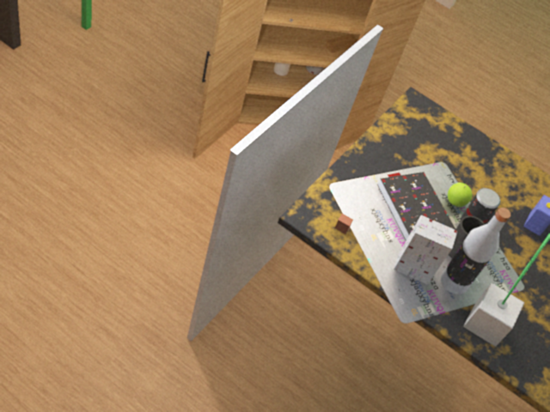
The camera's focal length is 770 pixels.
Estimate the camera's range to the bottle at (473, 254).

It's about 6.0 ft away.

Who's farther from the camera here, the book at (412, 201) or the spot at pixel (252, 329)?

My answer is the spot at pixel (252, 329).

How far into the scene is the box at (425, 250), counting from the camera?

Its depth is about 6.2 ft.

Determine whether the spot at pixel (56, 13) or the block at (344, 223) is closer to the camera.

Should be the block at (344, 223).

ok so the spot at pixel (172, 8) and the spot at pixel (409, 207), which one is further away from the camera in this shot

It's the spot at pixel (172, 8).

